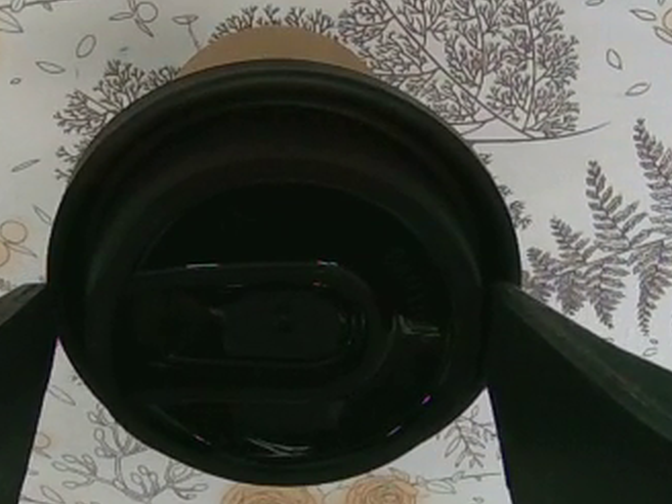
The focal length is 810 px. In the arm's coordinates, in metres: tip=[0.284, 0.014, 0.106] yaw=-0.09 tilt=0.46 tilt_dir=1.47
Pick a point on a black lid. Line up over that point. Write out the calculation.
Black lid: at (279, 244)
Where the gripper would land: (265, 301)
Offset right in the picture: about 0.002 m
Offset up in the picture: about 0.012 m
Picture right, in the arm's axes = (cos(yaw), sin(yaw)) = (cos(-0.09), sin(-0.09)) = (0.996, -0.090)
Picture up, in the arm's axes = (-sin(yaw), cos(yaw)) = (0.090, 0.996)
Move = offset right * picture right + offset up * picture up = 0.002 * (0.996, -0.090) + 0.012 * (0.090, 0.996) = (0.003, 0.012) m
Target = tip + move = (0.284, 0.014) + (0.003, 0.012) = (0.287, 0.026) m
Distance to move = sqrt(0.003^2 + 0.012^2) = 0.012 m
Lined up before moving (within 0.02 m)? 0.012 < 0.02, so yes
